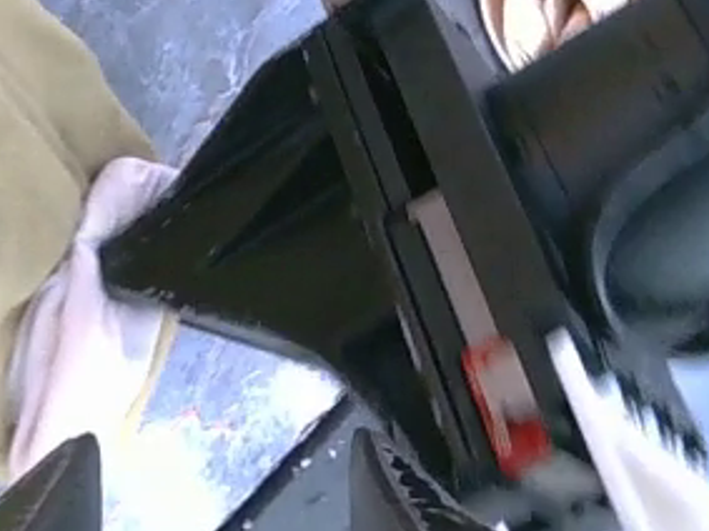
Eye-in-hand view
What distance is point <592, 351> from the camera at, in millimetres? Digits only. 147
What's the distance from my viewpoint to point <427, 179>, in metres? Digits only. 0.17
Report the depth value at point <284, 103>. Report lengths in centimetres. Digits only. 20
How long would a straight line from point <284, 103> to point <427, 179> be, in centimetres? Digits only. 4
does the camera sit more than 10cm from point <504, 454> Yes.
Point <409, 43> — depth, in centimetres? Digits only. 17
